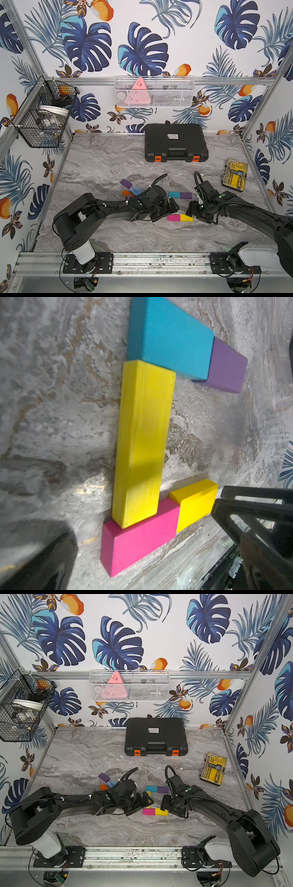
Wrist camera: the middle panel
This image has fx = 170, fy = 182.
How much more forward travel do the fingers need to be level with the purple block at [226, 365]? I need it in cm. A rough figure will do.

9 centimetres.

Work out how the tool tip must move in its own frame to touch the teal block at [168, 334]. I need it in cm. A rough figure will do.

Right 1 centimetre, up 10 centimetres, forward 4 centimetres.

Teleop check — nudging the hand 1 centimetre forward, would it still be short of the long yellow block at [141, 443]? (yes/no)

Yes.

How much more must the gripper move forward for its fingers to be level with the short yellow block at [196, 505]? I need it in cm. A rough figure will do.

6 centimetres.

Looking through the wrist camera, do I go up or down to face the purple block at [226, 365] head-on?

Up.

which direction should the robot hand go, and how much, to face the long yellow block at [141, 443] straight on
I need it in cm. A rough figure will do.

Left 1 centimetre, up 4 centimetres.

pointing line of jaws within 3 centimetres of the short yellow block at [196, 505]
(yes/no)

No.

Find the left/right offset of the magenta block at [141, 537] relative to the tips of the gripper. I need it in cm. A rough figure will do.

Left 1 centimetre.

